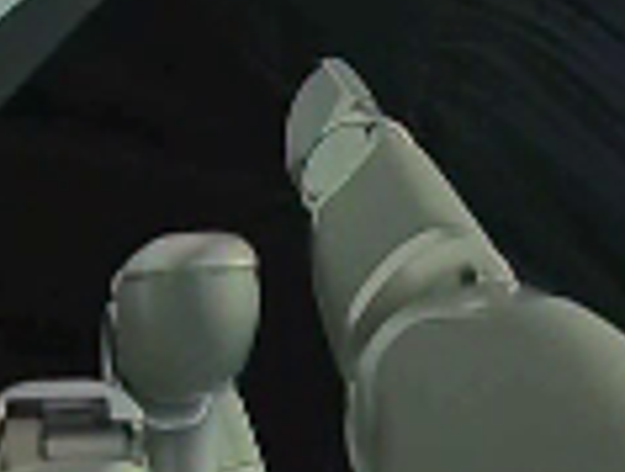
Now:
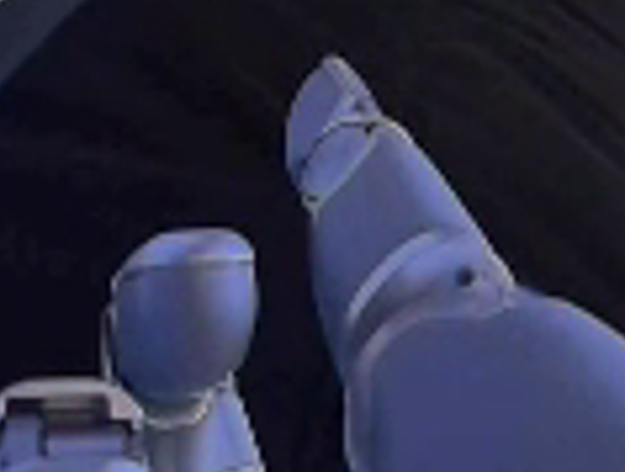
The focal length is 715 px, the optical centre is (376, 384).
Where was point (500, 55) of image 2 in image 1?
[513, 56]
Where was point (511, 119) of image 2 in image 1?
[524, 119]
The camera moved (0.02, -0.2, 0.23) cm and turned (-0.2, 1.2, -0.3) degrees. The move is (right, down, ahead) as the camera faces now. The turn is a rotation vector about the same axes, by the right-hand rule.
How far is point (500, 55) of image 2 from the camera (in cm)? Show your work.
Match in image 1: (513, 56)
Lens distortion: too large to triangulate
Depth ≈ 152.2 cm
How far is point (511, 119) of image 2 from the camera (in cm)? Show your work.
Match in image 1: (524, 119)
Lens distortion: too large to triangulate
Depth ≈ 141.0 cm
